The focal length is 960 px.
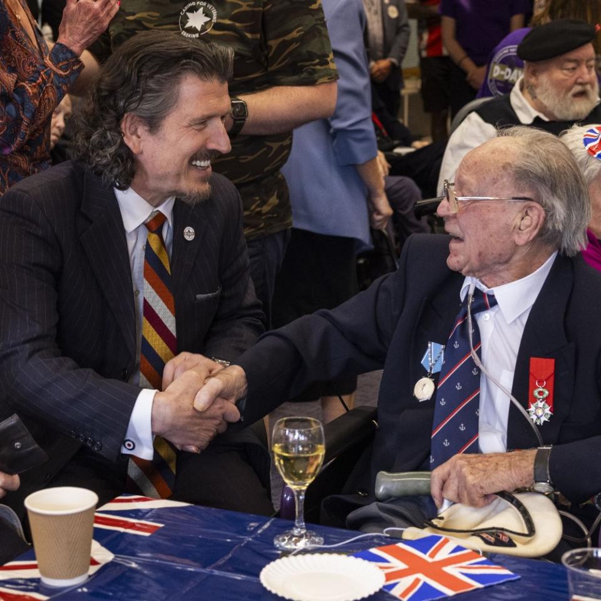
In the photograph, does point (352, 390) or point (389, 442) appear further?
point (352, 390)

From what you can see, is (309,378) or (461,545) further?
(309,378)

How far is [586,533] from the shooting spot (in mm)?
2025

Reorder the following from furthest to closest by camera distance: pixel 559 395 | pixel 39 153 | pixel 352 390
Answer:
pixel 352 390 > pixel 39 153 > pixel 559 395

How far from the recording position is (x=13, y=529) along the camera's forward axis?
6.26 feet

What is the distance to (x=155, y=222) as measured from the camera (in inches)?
96.4

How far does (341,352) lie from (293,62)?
3.29 ft

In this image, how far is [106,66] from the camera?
237 centimetres

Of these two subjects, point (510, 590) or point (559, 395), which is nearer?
point (510, 590)

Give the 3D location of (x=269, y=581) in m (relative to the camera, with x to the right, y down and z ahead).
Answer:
(-0.05, 0.42, 1.45)

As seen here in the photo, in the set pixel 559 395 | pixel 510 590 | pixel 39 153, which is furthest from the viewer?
pixel 39 153

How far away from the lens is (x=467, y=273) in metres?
2.29

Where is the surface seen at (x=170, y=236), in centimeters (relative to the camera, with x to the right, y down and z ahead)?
(-34, -17, 251)

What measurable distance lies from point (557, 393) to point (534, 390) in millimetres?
51

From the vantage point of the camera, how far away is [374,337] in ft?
8.02

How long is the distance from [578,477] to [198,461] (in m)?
0.95

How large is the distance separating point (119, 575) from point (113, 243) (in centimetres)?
104

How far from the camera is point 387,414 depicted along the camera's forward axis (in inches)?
91.7

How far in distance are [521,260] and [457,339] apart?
0.82ft

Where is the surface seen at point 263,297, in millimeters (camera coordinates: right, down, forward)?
(-122, -11, 3158)

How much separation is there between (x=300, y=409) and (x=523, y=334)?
2.31m

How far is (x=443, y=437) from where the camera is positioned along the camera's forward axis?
219 cm

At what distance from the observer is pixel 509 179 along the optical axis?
2254mm
